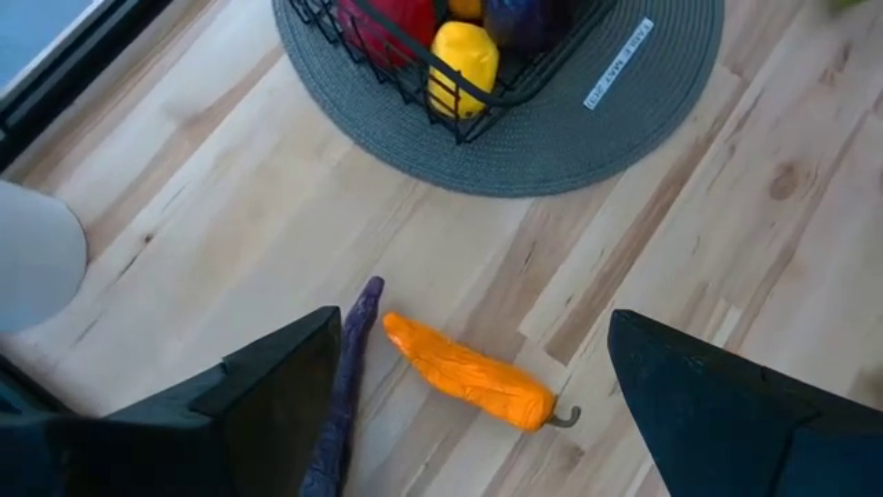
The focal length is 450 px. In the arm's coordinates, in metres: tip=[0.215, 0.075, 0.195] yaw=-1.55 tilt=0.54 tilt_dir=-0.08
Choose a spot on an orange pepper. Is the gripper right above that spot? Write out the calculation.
Orange pepper: at (469, 372)
Spot straight below the gripper: (443, 335)
Offset right in the image ≈ 0.017 m
Offset up in the image ≈ -0.023 m
Image right, in the arm's axes = (cos(yaw), sin(yaw)) = (cos(-1.55), sin(-1.55)) = (0.021, -1.000)
Image up, in the arm's axes = (-sin(yaw), cos(yaw)) = (1.000, 0.021)
Move = offset right * image right + offset up * image up = 0.017 * (0.021, -1.000) + (-0.023) * (1.000, 0.021) = (-0.023, -0.017) m
New position = tip + move = (0.215, 0.075) + (-0.023, -0.017) = (0.192, 0.058) m
Distance to move = sqrt((-0.023)^2 + (-0.017)^2) = 0.029 m
Lined up (within 0.02 m)? 0.029 >= 0.02, so no
